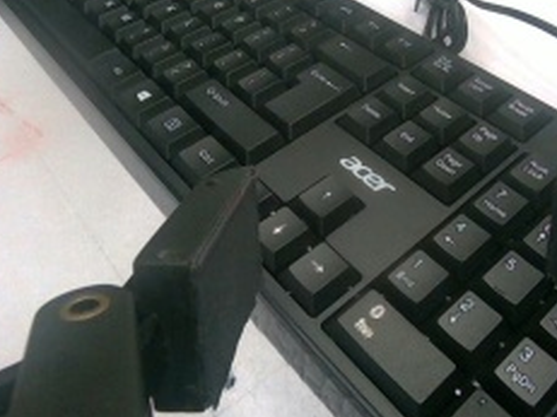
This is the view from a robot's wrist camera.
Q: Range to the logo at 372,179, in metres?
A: About 0.181 metres from the camera.
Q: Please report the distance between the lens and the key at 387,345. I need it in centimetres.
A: It's about 13.8 centimetres away.
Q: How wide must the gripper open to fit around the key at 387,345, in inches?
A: Just about 0.7 inches.
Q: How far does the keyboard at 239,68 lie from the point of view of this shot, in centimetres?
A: About 21.8 centimetres.
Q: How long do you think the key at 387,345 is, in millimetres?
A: Looks like 34 millimetres.
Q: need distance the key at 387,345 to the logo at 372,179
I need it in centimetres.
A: Straight line: 6.1 centimetres.
